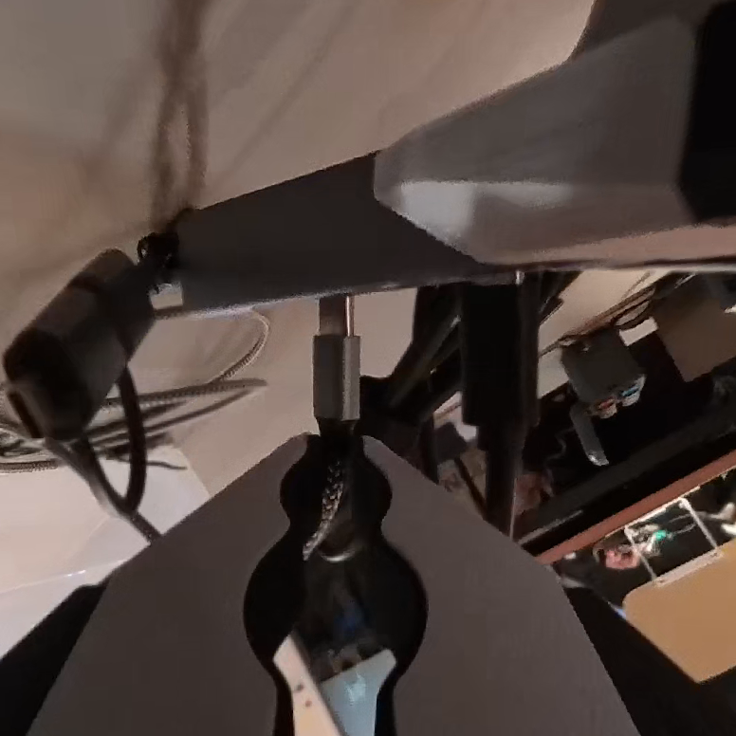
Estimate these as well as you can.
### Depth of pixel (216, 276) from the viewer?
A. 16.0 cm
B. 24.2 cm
A.

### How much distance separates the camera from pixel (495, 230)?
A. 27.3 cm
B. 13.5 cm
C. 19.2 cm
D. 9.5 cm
D.

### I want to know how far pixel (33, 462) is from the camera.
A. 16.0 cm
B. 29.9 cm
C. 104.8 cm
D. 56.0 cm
B.

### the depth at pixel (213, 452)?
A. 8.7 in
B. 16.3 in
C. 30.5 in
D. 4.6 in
B.

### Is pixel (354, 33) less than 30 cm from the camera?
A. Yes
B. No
A.

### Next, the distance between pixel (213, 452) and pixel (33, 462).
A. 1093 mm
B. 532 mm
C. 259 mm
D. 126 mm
D.

